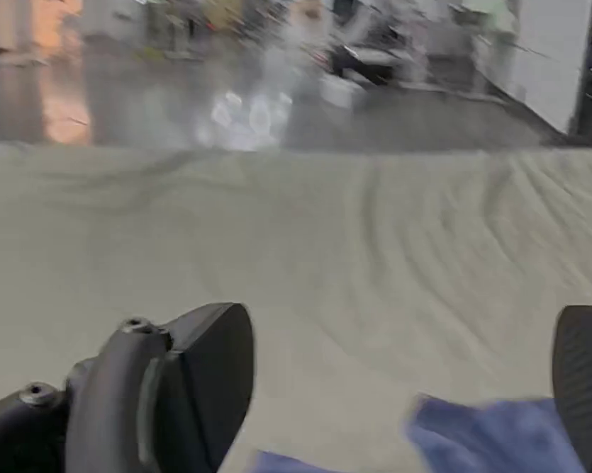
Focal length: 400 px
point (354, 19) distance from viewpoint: 3.990 metres
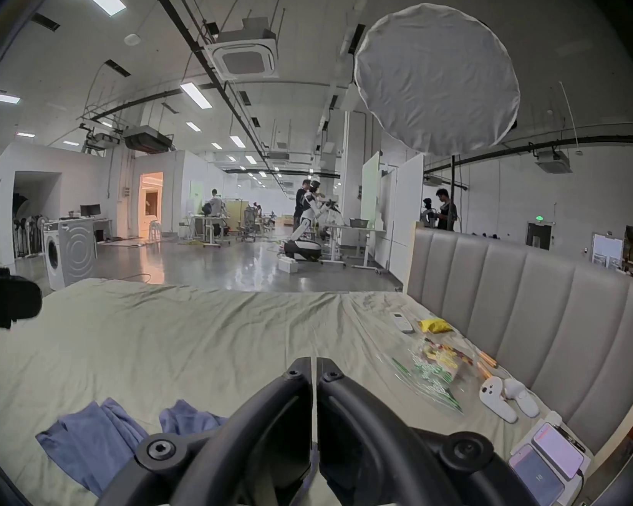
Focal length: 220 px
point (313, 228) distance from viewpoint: 4.528 metres
